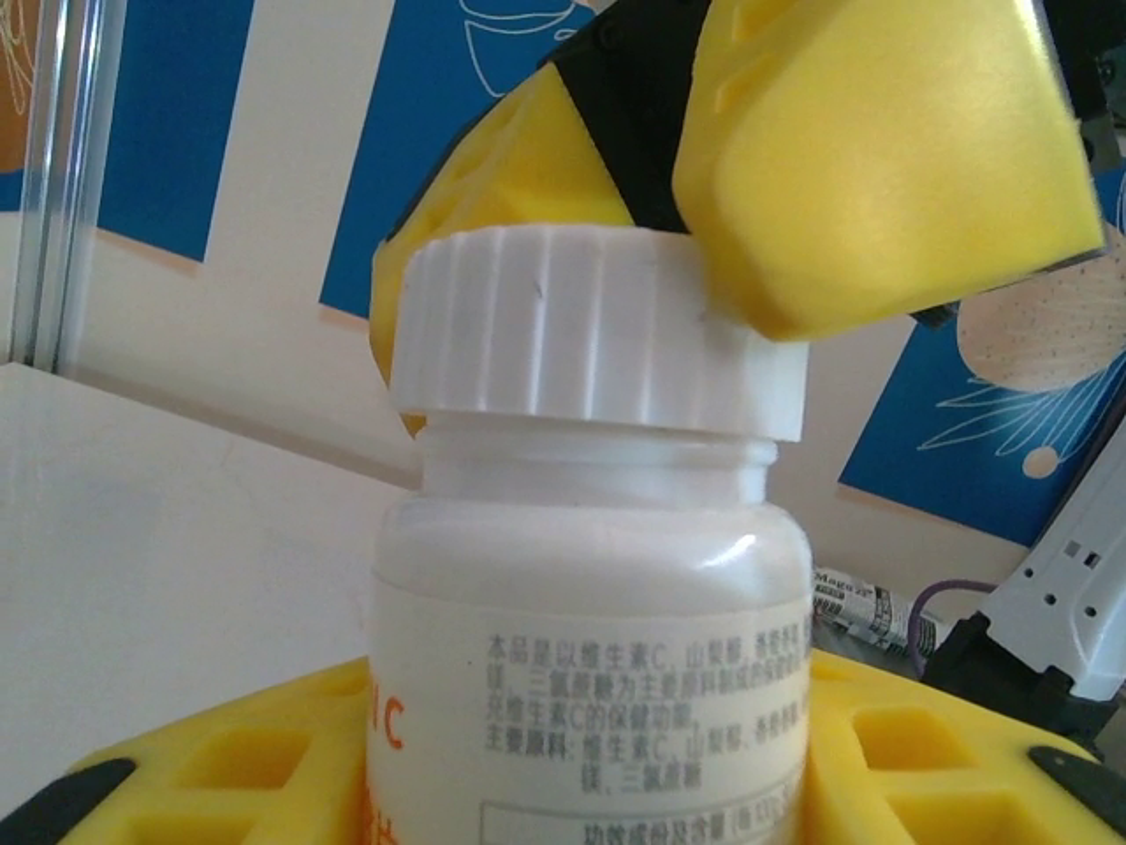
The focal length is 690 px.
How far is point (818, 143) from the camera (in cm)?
5.0
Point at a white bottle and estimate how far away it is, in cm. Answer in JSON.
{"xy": [592, 608], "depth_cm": 5.0}
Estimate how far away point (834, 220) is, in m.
0.051
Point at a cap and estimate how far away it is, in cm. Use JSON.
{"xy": [592, 324], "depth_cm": 5.2}
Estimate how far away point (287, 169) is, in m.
0.615
